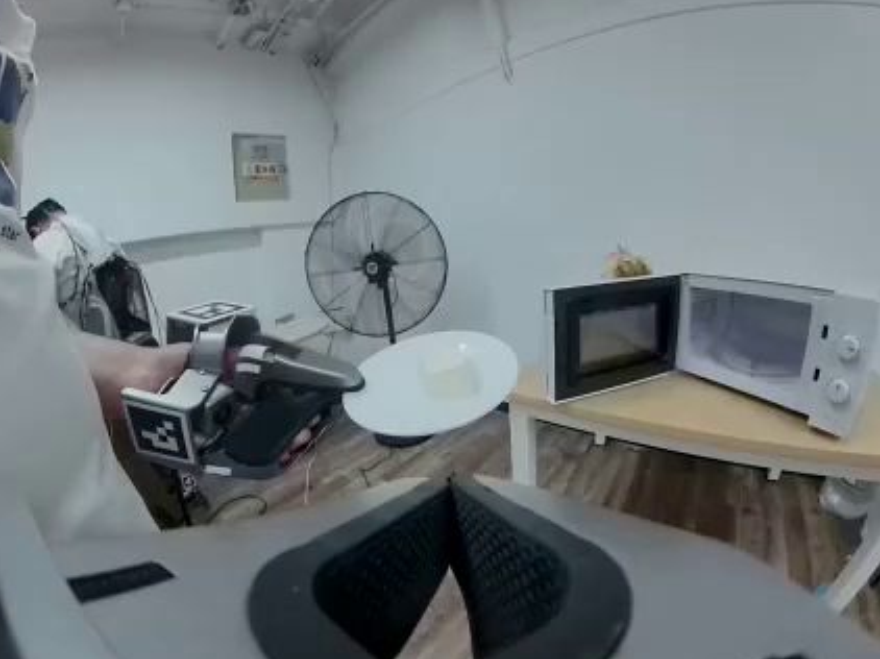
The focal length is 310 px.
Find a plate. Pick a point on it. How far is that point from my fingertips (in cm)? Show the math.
Where the fingertips would meet: at (431, 464), depth ≈ 10.7 cm
Plate: at (434, 378), depth ≈ 24.4 cm
Forward = object depth − fingertip depth = 24.4 − 10.7 = 13.7 cm
Right of the fingertips ≈ -0.6 cm
Down from the fingertips ≈ -0.4 cm
Straight-line distance = √(forward² + right² + down²) = √(13.7² + (-0.6)² + (-0.4)²) = 13.7 cm
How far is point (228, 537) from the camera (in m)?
0.060
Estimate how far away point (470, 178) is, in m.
1.756
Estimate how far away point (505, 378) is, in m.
0.237
